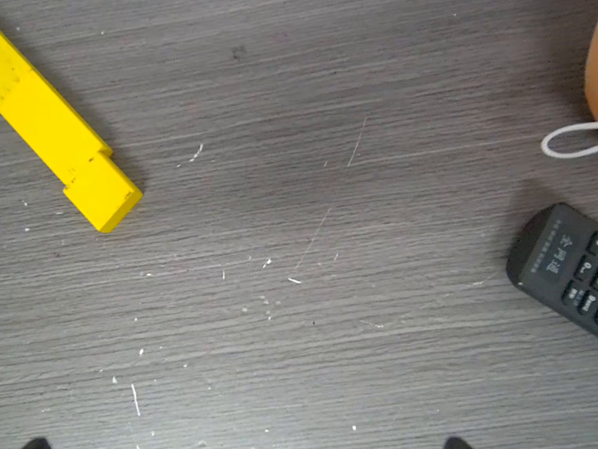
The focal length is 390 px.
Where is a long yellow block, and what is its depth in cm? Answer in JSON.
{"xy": [45, 120], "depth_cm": 22.3}
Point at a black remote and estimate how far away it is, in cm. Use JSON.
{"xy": [574, 266], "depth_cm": 19.0}
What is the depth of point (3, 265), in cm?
23.5
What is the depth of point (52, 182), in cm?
23.6
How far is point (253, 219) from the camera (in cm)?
22.5
